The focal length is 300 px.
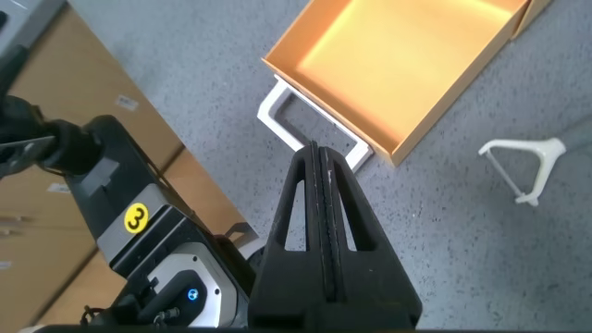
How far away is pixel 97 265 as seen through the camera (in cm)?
156.9

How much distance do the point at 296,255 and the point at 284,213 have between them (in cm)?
1.9

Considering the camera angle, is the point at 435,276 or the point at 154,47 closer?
the point at 435,276

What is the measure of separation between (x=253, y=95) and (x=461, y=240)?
31.6 centimetres

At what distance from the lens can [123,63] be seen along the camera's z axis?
567mm

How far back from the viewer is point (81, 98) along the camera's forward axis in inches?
40.57

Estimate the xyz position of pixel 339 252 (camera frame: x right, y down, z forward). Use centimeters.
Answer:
(1.1, 2.1, 7.4)

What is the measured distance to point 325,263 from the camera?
73 millimetres

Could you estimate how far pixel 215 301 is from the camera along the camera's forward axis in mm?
408

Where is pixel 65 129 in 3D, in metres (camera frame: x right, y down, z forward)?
(-0.375, -0.065, 0.487)

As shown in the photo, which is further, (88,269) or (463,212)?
(88,269)

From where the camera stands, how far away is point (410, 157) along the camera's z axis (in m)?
0.331

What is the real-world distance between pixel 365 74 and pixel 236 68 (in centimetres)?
19.9

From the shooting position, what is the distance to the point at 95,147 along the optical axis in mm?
534

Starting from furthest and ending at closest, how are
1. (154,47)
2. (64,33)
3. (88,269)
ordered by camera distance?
(88,269) → (64,33) → (154,47)

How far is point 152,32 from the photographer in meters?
0.556

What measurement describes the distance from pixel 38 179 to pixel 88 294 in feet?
2.549
